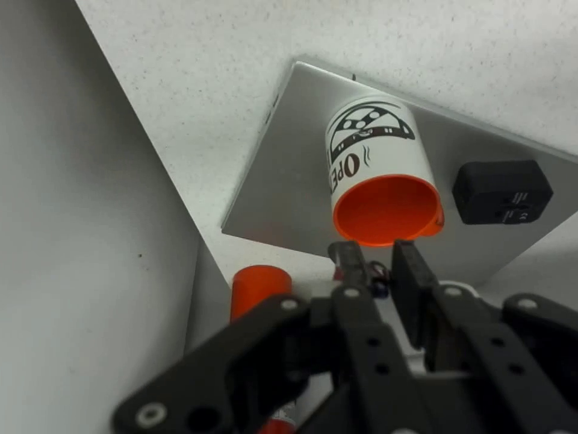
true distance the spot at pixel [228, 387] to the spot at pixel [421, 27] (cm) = 34
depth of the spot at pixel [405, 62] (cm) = 37
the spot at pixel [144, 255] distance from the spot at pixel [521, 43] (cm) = 44
